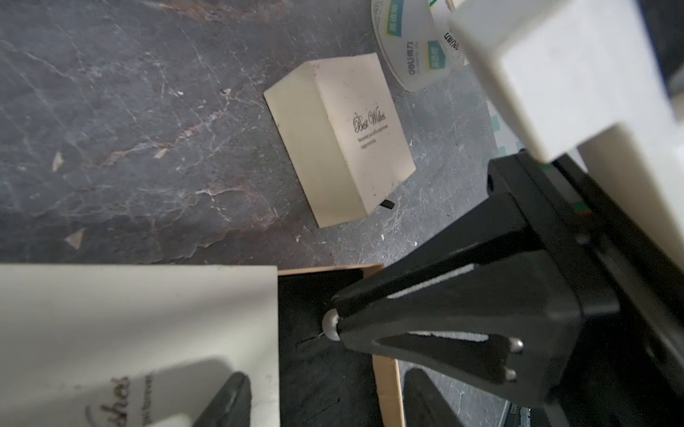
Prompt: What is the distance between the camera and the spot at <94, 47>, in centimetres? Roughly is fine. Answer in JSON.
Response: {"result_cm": 11}

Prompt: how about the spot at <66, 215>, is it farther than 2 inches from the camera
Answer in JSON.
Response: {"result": true}

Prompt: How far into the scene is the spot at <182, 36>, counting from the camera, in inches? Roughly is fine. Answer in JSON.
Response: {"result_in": 5}

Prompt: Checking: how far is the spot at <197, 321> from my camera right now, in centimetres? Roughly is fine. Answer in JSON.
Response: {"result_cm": 9}

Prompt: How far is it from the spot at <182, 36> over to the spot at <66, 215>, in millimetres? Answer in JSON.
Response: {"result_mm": 89}

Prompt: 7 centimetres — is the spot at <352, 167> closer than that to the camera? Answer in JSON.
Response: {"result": false}

